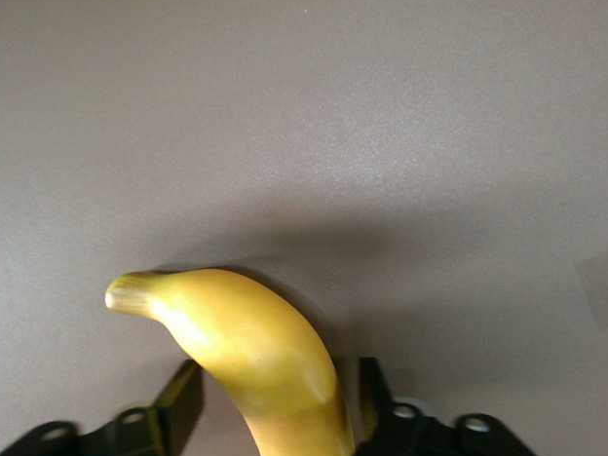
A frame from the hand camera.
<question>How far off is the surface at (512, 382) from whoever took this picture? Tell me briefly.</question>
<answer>Depth: 15.1 cm.</answer>
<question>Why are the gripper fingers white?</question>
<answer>The gripper fingers are actually black, not white.</answer>
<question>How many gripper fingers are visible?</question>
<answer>Two fingers</answer>
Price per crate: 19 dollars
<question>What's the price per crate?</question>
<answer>19 dollars</answer>
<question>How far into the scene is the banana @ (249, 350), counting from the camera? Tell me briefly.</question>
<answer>12.8 cm, roughly.</answer>
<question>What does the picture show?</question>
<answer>A yellow banana sits between two black gripper fingers over a plain grey surface.</answer>
